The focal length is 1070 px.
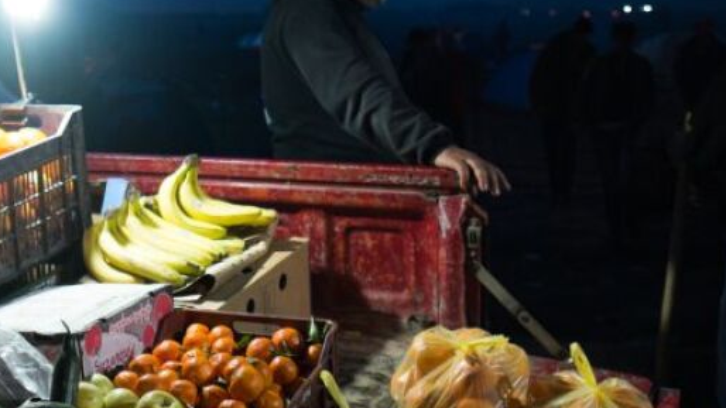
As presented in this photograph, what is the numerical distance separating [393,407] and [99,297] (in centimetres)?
123

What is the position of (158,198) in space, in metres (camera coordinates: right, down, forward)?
(-0.98, -0.03, 5.07)

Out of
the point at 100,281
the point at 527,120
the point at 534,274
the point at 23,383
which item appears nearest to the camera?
the point at 23,383

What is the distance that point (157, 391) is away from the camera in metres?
2.97

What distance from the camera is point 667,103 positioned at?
2750cm

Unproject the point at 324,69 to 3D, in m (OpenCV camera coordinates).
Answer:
(-0.18, -0.62, 4.97)

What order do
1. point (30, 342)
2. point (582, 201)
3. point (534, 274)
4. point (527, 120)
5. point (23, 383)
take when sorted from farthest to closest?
1. point (527, 120)
2. point (582, 201)
3. point (534, 274)
4. point (30, 342)
5. point (23, 383)

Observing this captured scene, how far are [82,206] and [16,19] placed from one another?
49.0 inches

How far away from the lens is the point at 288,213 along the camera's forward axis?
5351 millimetres

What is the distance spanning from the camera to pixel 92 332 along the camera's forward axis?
356 cm

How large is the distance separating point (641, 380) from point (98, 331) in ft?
6.69

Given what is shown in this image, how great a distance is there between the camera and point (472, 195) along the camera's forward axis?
4970 mm

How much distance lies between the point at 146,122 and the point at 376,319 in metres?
9.90

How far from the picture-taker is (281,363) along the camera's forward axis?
3621 mm

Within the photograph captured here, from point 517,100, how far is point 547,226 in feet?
43.0

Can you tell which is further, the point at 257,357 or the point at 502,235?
the point at 502,235

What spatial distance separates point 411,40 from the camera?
13377 mm

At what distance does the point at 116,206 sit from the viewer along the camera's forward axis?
494 cm

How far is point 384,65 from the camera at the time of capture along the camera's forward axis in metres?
5.21

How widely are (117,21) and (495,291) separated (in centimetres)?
4231

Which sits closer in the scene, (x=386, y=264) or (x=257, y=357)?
(x=257, y=357)

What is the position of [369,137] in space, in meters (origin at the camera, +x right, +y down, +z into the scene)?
(0.02, -0.30, 4.97)

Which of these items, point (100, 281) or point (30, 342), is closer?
point (30, 342)
